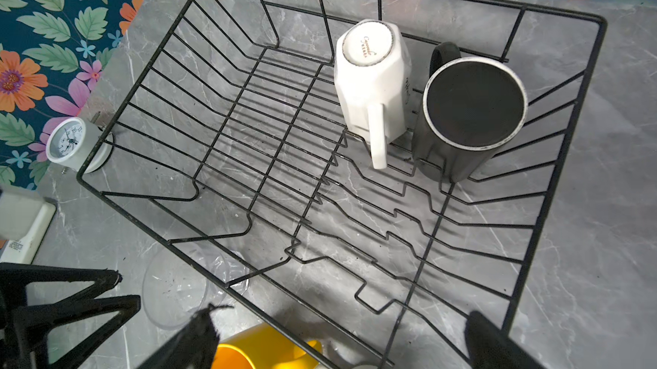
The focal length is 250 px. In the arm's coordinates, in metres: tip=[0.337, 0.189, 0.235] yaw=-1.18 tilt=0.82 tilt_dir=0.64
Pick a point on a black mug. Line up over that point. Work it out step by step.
Black mug: at (471, 107)
Going straight down, the gripper lands at: (382, 287)
Error right in the image ≈ 0.088 m
Error up in the image ≈ 0.135 m
Image right, in the arm's axes = (cos(yaw), sin(yaw)) = (cos(-1.18), sin(-1.18)) = (0.381, -0.925)
Image up, in the arm's axes = (-sin(yaw), cos(yaw)) = (0.925, 0.381)
Move = error right · image right + error up · image up = 0.088 · (0.381, -0.925) + 0.135 · (0.925, 0.381) = (0.158, -0.030) m
Target = tip + move = (0.337, 0.189) + (0.158, -0.030) = (0.495, 0.159) m
Length of the move = √(0.158² + (-0.030)²) = 0.161 m
Lined up to begin with (within 0.02 m)? 0.161 ≥ 0.02, so no
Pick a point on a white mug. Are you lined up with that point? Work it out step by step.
White mug: at (370, 80)
Going straight down, the gripper lands at: (382, 287)
Error right in the image ≈ 0.009 m, ignoring height (the point only appears left of the landing spot because of the viewpoint)
Error up in the image ≈ 0.165 m
Image right, in the arm's axes = (cos(yaw), sin(yaw)) = (cos(-1.18), sin(-1.18)) = (0.381, -0.925)
Image up, in the arm's axes = (-sin(yaw), cos(yaw)) = (0.925, 0.381)
Move = error right · image right + error up · image up = 0.009 · (0.381, -0.925) + 0.165 · (0.925, 0.381) = (0.156, 0.055) m
Target = tip + move = (0.337, 0.189) + (0.156, 0.055) = (0.493, 0.244) m
Length of the move = √(0.156² + 0.055²) = 0.165 m
Lined up (within 0.02 m)? 0.165 ≥ 0.02, so no
